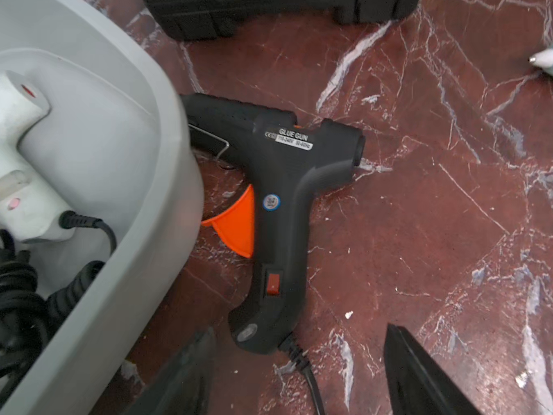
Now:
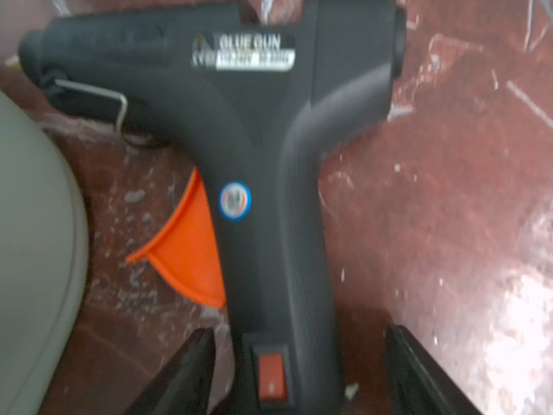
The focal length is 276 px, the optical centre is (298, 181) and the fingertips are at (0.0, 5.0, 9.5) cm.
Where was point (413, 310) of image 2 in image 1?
[385, 272]
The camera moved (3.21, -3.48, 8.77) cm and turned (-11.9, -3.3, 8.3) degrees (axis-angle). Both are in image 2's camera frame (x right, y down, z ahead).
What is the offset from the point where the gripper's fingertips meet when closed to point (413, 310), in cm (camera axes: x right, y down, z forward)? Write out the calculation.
Same point in image 1: (385, 272)
Lens distortion: small
Without the rotation = (385, 272) rotated by (11.9, 3.3, -8.3) degrees = (407, 199)
Parallax in y = 199 − 310 = -111 px
Pixels from centre = 199 − 181 = 18 px
Depth = (focal length × move down − pixels from centre × move ahead) ÷ parallax = (276 × (-3.48) − 18 × 8.77) ÷ (-111) = (-960.48 − 157.86) ÷ (-111) = -1118.34 ÷ (-111) = 10.1 cm
Right of the camera ≈ 4.2 cm
Down from the camera ≈ 4.4 cm
From the fingertips = (right, down, depth) − fingertips = (4.2, 4.4, 10.1) − (0.0, 5.0, 9.5) = (4.2, -0.6, 0.6) cm
Between the fingers? maybe
